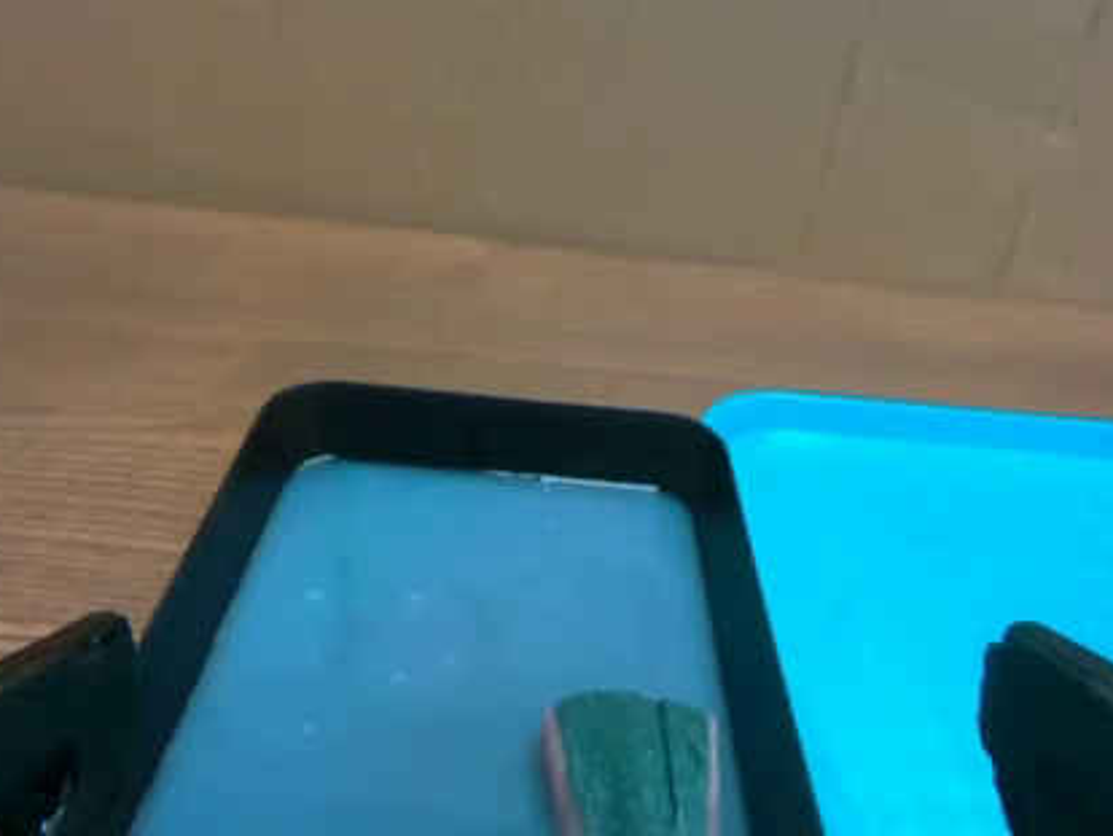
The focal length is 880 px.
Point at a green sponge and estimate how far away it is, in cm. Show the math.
Location: (630, 745)
Edges: (547, 763), (716, 763)
Apparent size = 716 - 547 = 169 px
Physical size ≈ 4.9 cm
Distance = focal length * physical size / apparent size = 880 * 4.9 / 169 = 25.5 cm
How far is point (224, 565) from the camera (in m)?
0.301
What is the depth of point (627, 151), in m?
0.597
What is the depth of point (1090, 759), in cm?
7.7
